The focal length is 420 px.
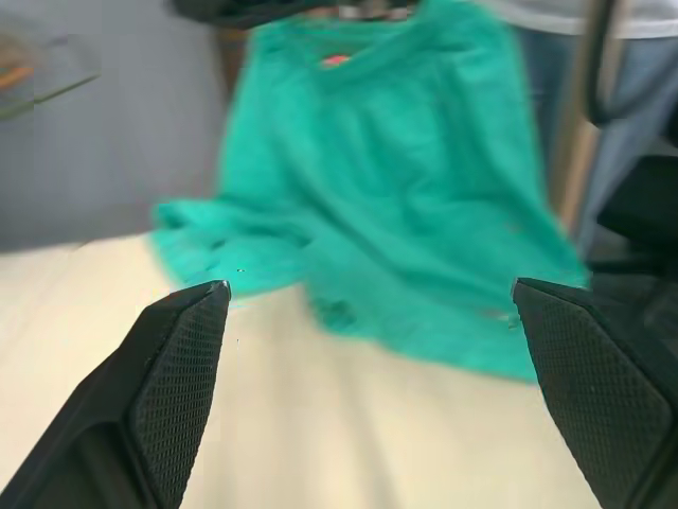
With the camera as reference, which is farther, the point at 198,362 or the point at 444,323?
the point at 444,323

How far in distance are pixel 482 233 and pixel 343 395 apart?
186mm

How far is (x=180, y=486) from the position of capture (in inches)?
2.84

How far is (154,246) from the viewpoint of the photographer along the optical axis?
43.3 centimetres

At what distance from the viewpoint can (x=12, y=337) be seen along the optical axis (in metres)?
0.34

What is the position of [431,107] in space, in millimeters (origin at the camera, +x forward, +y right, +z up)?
(360, 79, 128)

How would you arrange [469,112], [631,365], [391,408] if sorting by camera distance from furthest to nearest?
[469,112] → [391,408] → [631,365]

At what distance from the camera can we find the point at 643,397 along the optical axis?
0.199ft

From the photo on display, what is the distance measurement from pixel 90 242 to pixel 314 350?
324 mm

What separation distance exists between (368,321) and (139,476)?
24.6 centimetres

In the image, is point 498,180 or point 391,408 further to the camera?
point 498,180

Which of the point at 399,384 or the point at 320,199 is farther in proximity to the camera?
the point at 320,199

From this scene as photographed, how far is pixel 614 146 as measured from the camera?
832 millimetres

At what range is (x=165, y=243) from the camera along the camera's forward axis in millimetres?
433

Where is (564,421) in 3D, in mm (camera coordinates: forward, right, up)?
(82, 44, -33)

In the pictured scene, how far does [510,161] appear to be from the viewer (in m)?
0.33

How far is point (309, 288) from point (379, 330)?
0.245ft

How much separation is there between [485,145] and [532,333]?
0.900 ft

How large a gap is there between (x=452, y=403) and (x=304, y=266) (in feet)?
0.57

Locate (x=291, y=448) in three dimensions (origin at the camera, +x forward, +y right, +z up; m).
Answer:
(0.226, -0.026, -0.104)

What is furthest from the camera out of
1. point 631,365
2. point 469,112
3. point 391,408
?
point 469,112

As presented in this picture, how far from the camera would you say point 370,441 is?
226 mm

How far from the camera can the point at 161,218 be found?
0.47 meters
